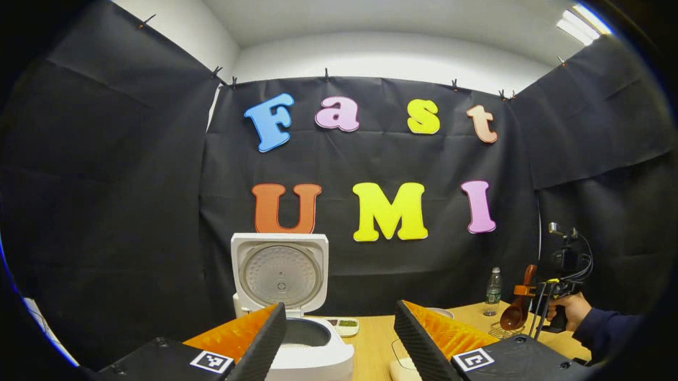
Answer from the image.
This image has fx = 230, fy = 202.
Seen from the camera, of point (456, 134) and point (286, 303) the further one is point (456, 134).
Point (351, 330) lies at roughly 66 centimetres from the camera.
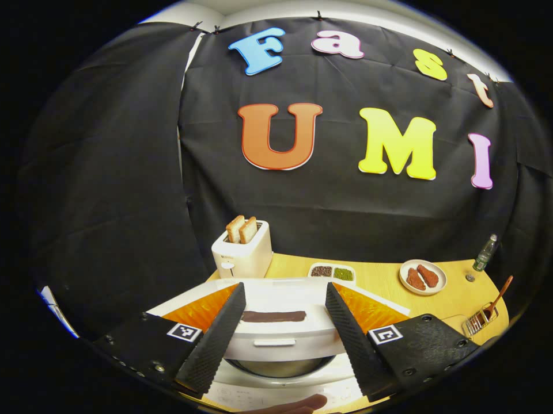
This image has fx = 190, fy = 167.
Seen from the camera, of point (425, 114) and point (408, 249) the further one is point (408, 249).
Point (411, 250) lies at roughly 65 centimetres from the camera.
